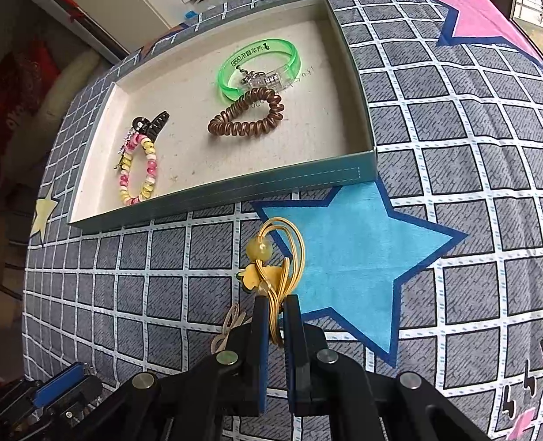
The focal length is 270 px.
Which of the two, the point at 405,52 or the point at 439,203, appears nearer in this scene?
the point at 439,203

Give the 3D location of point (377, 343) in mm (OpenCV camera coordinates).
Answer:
(60, 69, 134)

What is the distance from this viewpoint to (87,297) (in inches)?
9.22

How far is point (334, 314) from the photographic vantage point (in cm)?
14.8

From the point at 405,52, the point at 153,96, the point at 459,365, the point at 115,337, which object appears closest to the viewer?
the point at 459,365

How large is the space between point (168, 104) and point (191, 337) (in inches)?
9.15

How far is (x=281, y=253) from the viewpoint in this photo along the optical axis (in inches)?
6.69

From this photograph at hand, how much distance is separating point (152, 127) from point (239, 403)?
0.25m

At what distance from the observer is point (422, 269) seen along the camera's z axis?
13.7 centimetres

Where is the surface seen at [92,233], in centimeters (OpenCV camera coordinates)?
(-20.0, 1.1, 25.6)

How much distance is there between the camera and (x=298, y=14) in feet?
0.74

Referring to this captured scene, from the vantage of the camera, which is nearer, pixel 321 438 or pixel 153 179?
pixel 321 438

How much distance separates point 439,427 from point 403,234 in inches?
4.66

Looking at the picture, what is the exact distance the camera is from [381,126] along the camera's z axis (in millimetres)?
171

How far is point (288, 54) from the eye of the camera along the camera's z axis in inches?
8.66

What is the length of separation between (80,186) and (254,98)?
210 millimetres

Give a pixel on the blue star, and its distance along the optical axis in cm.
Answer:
(360, 253), 15.3 cm

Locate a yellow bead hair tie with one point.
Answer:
(269,263)

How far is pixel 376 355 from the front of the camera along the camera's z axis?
0.13 metres
